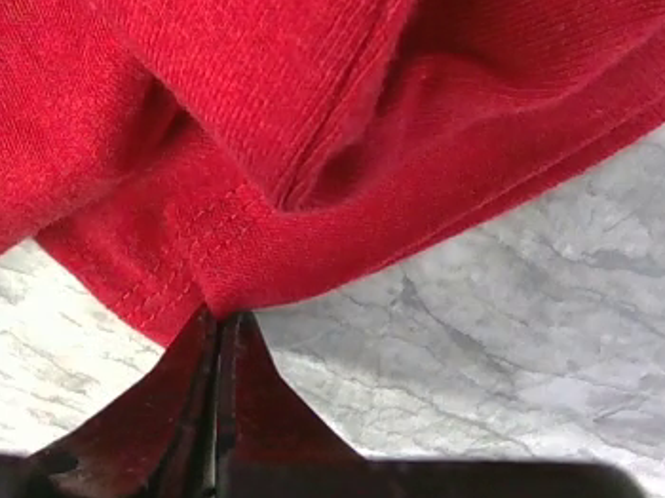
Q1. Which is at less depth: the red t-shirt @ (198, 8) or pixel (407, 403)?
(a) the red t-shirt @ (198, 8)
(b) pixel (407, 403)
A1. a

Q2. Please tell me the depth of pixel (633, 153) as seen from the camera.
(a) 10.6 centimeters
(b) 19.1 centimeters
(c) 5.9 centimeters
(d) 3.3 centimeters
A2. a

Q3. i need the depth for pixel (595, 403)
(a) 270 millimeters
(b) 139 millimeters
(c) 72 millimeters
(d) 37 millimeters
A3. b

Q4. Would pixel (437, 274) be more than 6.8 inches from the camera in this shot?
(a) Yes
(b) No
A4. b

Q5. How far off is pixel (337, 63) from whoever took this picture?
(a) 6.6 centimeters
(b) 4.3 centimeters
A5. a

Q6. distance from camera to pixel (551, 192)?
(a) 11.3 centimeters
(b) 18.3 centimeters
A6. a

